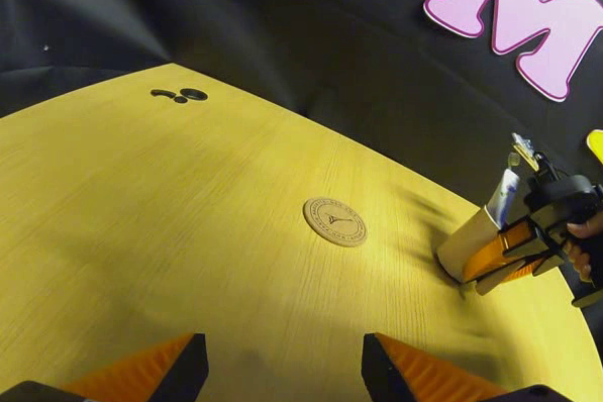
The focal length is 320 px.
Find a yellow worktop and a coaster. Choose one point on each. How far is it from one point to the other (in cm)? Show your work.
Yellow worktop: pixel (99, 231), depth ≈ 23.8 cm
Coaster: pixel (334, 221), depth ≈ 40.1 cm
Difference across the image ≈ 21.7 cm
Depth difference = 40.1 − 23.8 = 16.3 cm
Straight-line distance = √(difference across the image² + depth difference²) = √(21.7² + 16.3²) = 27.1 cm
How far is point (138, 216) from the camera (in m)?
0.273
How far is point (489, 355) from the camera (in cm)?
29.2
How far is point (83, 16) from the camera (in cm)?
46.8
